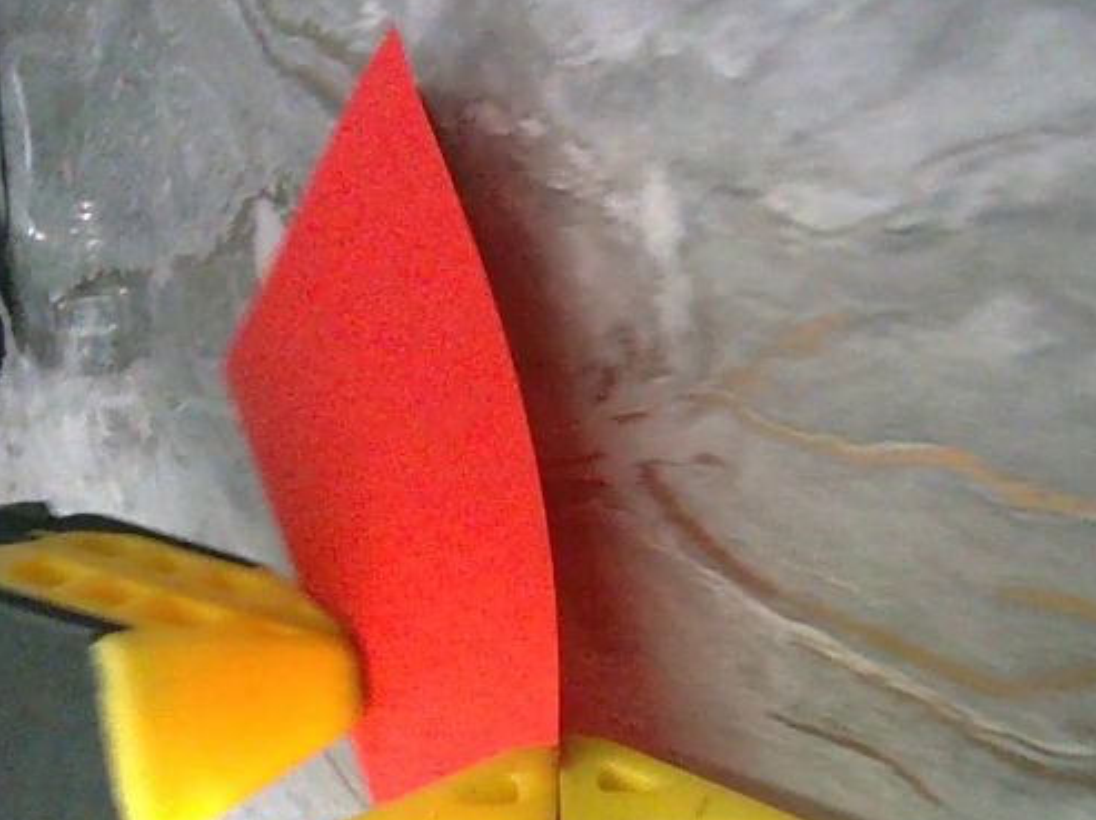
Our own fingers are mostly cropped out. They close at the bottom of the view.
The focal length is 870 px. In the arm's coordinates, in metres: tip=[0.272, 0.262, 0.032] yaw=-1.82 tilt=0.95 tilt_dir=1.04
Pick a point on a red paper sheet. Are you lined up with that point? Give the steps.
Red paper sheet: at (372, 376)
Where the gripper would land, going straight down: (669, 735)
Error right in the picture ≈ -0.053 m
Error up in the picture ≈ 0.039 m
Picture right, in the arm's axes = (cos(yaw), sin(yaw)) = (cos(-1.82), sin(-1.82)) = (-0.247, -0.969)
Picture up, in the arm's axes = (-sin(yaw), cos(yaw)) = (0.969, -0.247)
Move = error right × picture right + error up × picture up = -0.053 × (-0.247, -0.969) + 0.039 × (0.969, -0.247) = (0.051, 0.042) m
Goal = tip + move = (0.272, 0.262) + (0.051, 0.042) = (0.323, 0.304) m
Distance to move = √(0.051² + 0.042²) = 0.066 m
Lined up (within 0.02 m)? 0.066 ≥ 0.02, so no
